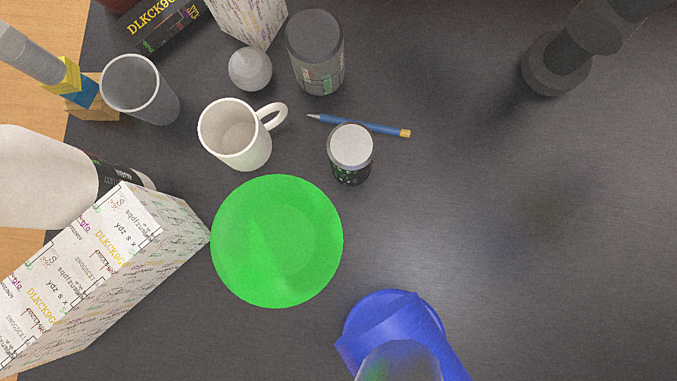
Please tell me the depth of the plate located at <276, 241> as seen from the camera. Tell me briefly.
Estimated at 63.6 centimetres.

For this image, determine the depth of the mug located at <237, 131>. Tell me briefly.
The camera is 65.6 centimetres from the mug located at <237, 131>.

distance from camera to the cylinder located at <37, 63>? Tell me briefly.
It's roughly 50.9 centimetres from the lens.

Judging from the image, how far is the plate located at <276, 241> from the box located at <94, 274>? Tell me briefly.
Close to 22.9 centimetres.

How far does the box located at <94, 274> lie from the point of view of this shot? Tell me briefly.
About 46.4 centimetres from the camera.

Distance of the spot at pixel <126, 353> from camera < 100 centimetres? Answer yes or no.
Yes

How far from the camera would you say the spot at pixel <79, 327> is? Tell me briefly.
Somewhere near 53.2 centimetres.

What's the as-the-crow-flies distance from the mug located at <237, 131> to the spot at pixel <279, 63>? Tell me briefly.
The distance is about 10.9 centimetres.

